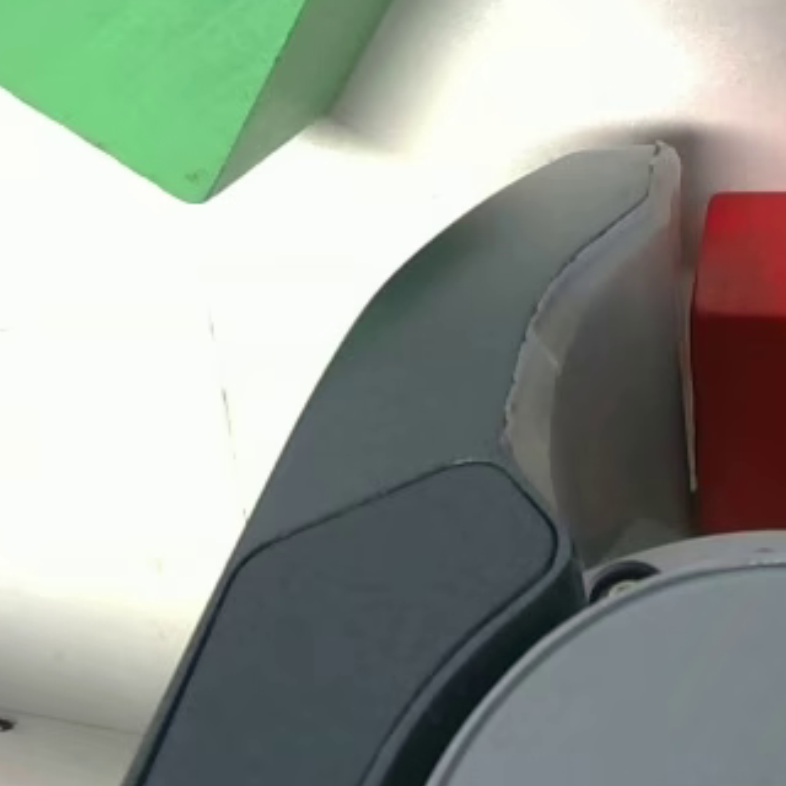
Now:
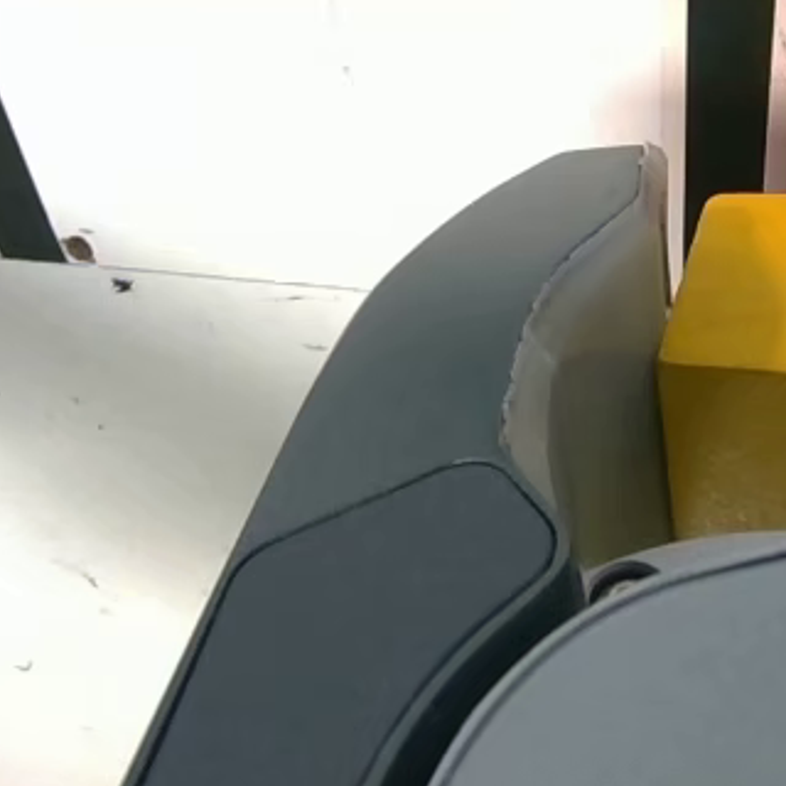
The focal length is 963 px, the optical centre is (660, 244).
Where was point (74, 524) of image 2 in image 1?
out of view
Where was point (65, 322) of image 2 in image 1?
out of view
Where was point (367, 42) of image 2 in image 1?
hidden
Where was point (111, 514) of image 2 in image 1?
out of view
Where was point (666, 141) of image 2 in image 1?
hidden
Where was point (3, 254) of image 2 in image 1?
out of view
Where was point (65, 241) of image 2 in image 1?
out of view
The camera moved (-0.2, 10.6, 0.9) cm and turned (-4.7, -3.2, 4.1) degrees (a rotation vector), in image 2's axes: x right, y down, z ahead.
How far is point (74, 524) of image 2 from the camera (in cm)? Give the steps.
Same point in image 1: out of view, so can't triangulate
Estimated depth ≈ 32.2 cm
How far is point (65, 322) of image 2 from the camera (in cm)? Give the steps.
Same point in image 1: out of view, so can't triangulate
Estimated depth ≈ 27.3 cm
